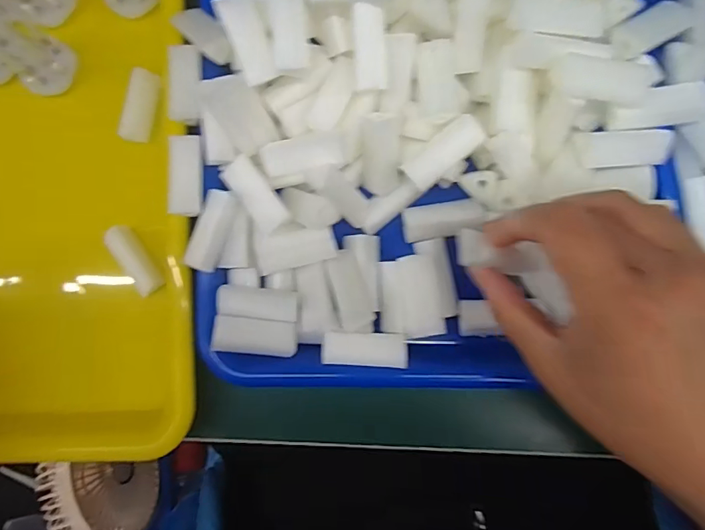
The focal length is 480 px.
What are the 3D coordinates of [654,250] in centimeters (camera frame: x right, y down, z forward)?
(11.4, -0.7, 20.1)

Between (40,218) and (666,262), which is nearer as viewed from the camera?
(666,262)

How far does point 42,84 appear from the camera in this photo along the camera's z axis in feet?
0.910

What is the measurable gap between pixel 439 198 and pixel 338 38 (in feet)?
0.365

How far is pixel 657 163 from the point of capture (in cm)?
27.0

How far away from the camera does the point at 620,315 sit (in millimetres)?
186

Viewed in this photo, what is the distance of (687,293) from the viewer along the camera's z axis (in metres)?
0.191

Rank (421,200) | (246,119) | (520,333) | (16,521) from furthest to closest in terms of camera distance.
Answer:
1. (16,521)
2. (421,200)
3. (246,119)
4. (520,333)

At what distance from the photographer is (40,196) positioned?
0.343 m

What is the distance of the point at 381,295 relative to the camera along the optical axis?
295 millimetres

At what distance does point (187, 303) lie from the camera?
10.69 inches

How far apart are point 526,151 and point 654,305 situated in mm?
115

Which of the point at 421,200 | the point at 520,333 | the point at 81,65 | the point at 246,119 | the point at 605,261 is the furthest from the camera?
the point at 81,65

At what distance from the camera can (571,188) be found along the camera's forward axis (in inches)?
10.41

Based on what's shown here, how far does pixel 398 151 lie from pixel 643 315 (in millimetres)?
145

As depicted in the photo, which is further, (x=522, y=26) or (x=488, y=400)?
(x=488, y=400)

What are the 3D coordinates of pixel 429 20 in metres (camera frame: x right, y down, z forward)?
(0.042, -0.136, 0.260)

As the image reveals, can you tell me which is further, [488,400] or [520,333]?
[488,400]

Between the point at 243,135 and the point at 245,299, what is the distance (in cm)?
9.4

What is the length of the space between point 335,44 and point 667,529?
11.84 inches

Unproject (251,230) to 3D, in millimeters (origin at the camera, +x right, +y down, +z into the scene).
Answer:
(-61, -21, 273)

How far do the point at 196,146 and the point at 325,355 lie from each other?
0.459ft

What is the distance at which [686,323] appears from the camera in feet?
0.622
